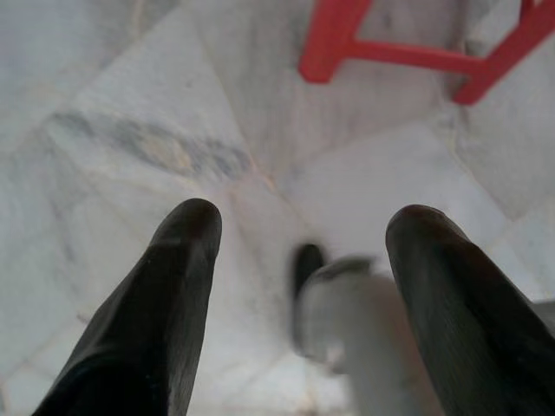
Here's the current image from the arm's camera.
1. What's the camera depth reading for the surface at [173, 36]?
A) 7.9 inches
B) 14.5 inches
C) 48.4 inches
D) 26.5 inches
D)
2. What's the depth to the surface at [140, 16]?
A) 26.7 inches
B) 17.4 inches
A)
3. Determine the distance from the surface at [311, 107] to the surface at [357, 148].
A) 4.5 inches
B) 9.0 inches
A)
